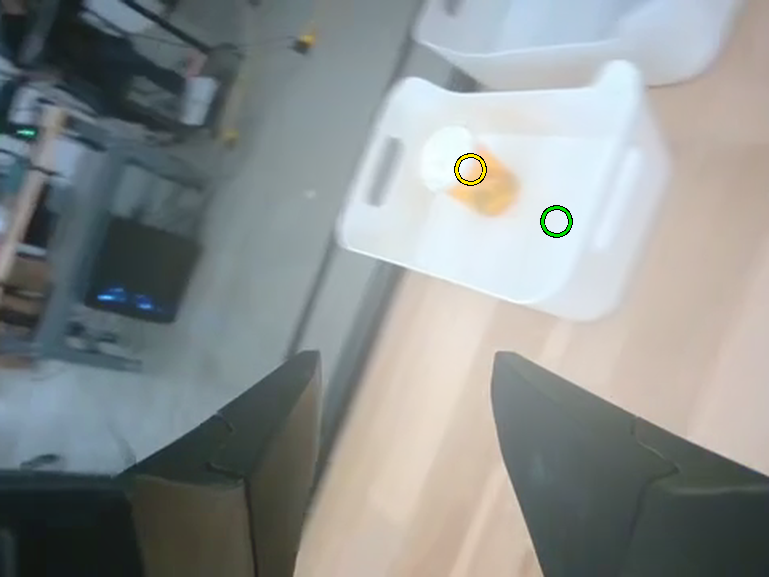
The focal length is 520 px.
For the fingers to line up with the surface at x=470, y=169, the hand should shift six centimetres to the right.
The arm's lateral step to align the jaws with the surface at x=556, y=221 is thirteen centimetres to the right.
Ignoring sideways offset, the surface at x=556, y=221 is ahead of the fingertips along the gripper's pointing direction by twenty-six centimetres.
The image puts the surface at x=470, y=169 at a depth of thirty-four centimetres.
